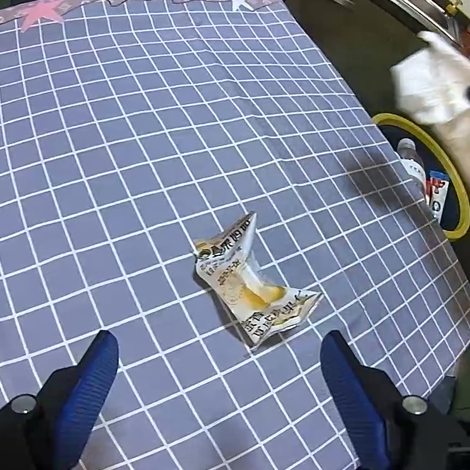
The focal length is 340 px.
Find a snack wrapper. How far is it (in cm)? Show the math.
Pixel: (263, 308)
Opposite edges: (220, 234), (292, 326)
Apparent span = sqrt((292 - 220)**2 + (326 - 234)**2) = 117 px
Real span ~ 7.4 cm
Depth = focal length * real span / apparent span = 340 * 7.4 / 117 = 21.5 cm
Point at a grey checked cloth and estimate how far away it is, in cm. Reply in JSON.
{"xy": [28, 170], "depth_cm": 22.7}
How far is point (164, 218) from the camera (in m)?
0.244
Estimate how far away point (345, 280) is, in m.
0.268
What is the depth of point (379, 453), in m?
0.065
